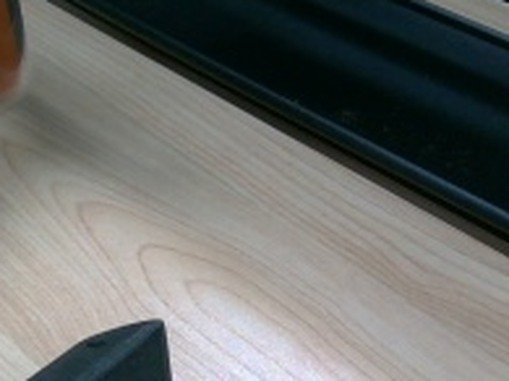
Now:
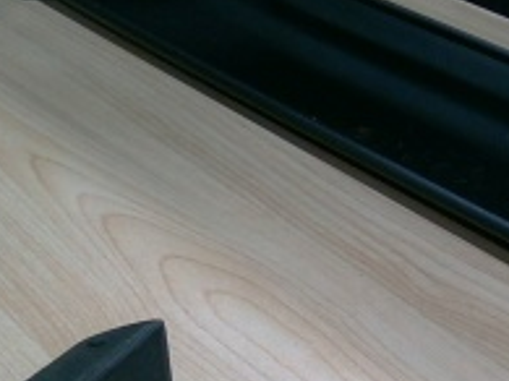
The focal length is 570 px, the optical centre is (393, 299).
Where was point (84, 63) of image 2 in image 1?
[57, 45]
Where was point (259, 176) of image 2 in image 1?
[241, 161]
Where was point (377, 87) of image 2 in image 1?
[361, 68]
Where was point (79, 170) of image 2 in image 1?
[53, 157]
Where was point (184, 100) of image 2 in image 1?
[161, 83]
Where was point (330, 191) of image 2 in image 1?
[314, 177]
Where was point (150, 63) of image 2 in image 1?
[126, 45]
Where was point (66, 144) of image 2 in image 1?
[38, 130]
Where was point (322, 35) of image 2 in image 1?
[304, 14]
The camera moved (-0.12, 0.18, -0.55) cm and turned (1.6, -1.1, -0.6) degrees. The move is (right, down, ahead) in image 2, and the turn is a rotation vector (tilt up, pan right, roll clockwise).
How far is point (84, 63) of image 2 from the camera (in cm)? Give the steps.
Match in image 1: (57, 45)
Lens distortion: small
Without the rotation = (57, 45) rotated by (-1.6, 1.1, 0.6) degrees = (78, 63)
Parallax in x = 78 − 84 = -6 px, too small to triangulate
Depth ≈ 37.9 cm
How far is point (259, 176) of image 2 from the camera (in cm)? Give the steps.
Match in image 1: (241, 161)
Lens distortion: small
Without the rotation = (241, 161) rotated by (-1.6, 1.1, 0.6) degrees = (255, 177)
Parallax in x = 255 − 259 = -4 px, too small to triangulate
Depth ≈ 32.0 cm
